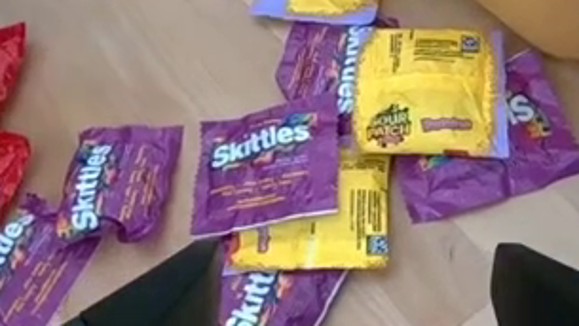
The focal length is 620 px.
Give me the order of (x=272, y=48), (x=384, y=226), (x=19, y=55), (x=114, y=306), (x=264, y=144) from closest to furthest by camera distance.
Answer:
(x=114, y=306)
(x=384, y=226)
(x=264, y=144)
(x=272, y=48)
(x=19, y=55)

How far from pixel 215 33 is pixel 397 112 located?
0.143 m

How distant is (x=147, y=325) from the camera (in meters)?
0.072

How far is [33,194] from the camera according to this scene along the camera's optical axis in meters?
0.369

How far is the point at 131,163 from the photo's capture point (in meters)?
0.356

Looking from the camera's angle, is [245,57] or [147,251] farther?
[245,57]

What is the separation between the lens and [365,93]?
1.062 feet

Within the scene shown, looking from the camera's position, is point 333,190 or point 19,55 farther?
point 19,55

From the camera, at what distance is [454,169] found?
30.0 cm

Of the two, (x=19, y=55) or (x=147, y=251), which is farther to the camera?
(x=19, y=55)

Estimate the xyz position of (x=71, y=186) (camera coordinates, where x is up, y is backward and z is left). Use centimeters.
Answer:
(-1.3, -35.4, 12.4)

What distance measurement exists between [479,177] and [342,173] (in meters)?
0.067

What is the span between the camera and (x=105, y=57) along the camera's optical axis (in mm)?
414

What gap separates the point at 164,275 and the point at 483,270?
0.229 m

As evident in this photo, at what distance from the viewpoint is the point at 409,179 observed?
0.308 metres

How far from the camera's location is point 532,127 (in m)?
0.300

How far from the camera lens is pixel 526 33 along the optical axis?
1.022ft

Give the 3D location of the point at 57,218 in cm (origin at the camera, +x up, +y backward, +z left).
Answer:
(-3.2, -35.5, 13.2)

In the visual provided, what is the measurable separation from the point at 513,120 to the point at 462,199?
48 millimetres

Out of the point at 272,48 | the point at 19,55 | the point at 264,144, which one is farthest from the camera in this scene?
the point at 19,55

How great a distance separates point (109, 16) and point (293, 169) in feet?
0.651

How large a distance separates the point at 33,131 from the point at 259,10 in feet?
0.551

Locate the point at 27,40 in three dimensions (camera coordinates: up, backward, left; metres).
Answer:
(0.088, -0.443, 0.187)
